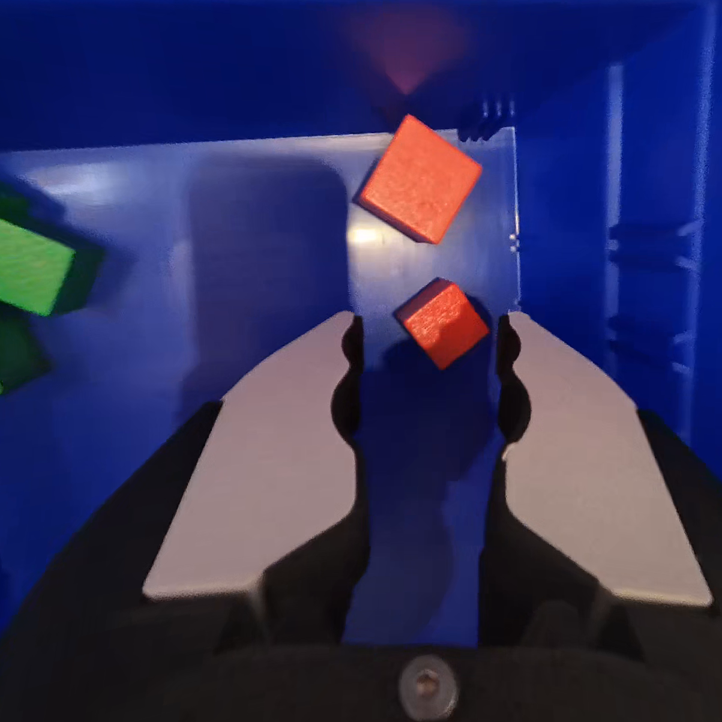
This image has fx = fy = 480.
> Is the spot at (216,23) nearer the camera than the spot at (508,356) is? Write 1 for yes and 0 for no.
1
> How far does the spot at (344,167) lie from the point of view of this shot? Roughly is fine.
6 inches
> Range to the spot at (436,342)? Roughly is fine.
6 inches
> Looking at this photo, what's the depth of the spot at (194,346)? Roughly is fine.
7 inches
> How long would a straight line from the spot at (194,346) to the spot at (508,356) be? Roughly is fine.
4 inches
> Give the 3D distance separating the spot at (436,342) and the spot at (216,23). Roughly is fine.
4 inches
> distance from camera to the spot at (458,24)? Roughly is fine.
3 inches
